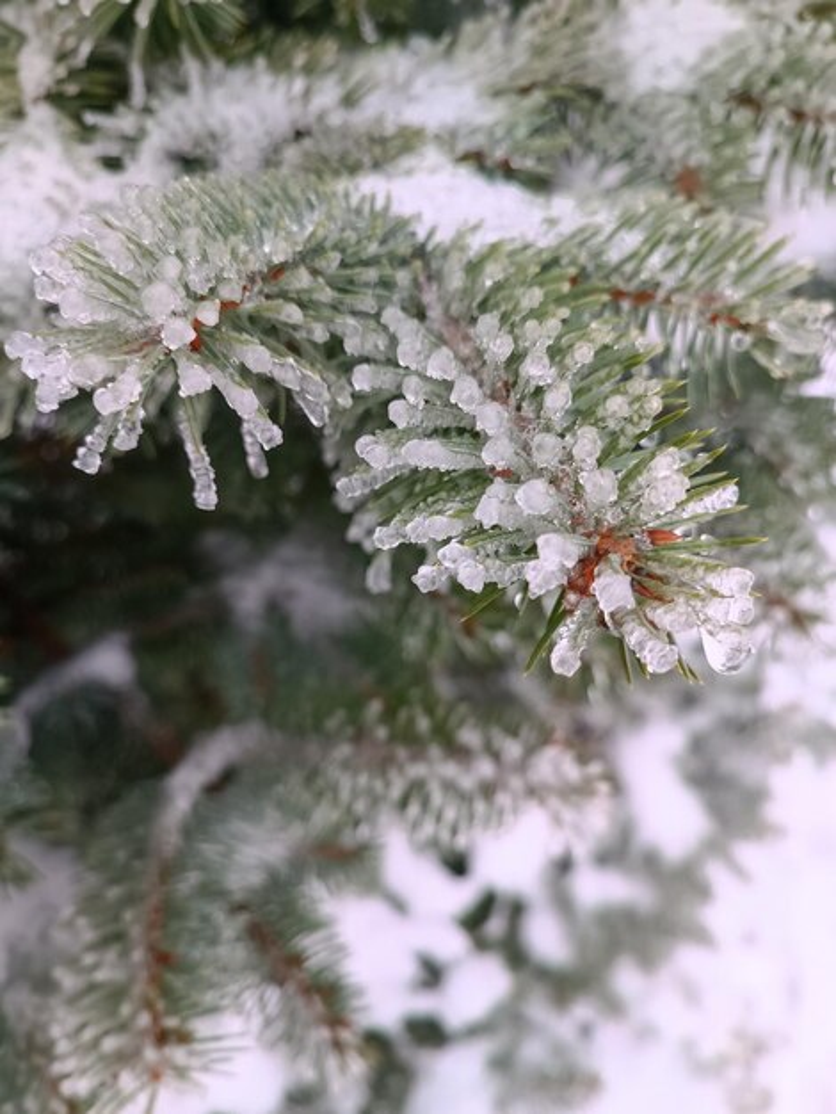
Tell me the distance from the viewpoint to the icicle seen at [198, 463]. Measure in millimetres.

about 263 millimetres

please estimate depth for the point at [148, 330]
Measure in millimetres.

about 258 millimetres

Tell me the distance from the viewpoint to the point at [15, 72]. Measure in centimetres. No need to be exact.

about 35 centimetres

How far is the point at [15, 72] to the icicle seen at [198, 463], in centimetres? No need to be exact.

about 14 centimetres

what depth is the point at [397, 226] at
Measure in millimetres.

about 311 millimetres

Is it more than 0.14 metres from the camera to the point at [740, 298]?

yes

